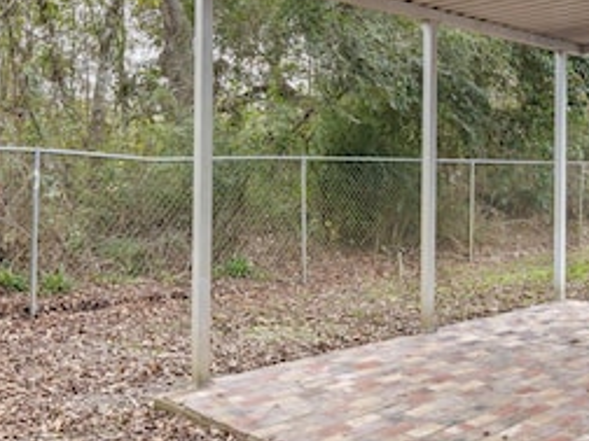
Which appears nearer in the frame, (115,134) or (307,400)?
(307,400)

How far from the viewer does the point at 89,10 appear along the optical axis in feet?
27.3

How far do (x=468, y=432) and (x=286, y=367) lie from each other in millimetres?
1335

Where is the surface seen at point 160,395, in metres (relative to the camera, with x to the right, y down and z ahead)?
(-0.63, 0.85, 3.63)

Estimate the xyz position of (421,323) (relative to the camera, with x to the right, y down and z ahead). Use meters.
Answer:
(0.90, 0.70, 4.75)

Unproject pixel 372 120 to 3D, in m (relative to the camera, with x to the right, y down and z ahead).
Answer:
(0.90, -1.13, 7.55)

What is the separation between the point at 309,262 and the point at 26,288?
260cm

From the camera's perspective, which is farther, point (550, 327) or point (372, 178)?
point (372, 178)

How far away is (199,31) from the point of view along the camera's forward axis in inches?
139

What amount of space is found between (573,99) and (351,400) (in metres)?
6.42

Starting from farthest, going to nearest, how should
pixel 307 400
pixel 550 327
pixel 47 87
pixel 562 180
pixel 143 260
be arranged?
pixel 47 87 → pixel 143 260 → pixel 562 180 → pixel 550 327 → pixel 307 400

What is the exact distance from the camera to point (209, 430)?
318cm

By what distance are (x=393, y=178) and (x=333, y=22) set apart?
1846 mm

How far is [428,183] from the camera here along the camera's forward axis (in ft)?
15.1

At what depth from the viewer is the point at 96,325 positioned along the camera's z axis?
5.21m

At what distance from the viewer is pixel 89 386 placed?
3902mm

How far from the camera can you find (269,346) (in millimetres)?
4575

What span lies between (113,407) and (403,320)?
235 centimetres

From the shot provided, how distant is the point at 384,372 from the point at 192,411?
41.9 inches

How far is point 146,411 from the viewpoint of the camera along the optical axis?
3465 mm

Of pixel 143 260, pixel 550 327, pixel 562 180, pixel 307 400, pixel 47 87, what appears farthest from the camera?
pixel 47 87

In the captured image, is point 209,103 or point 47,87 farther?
point 47,87

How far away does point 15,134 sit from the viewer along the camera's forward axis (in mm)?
7432
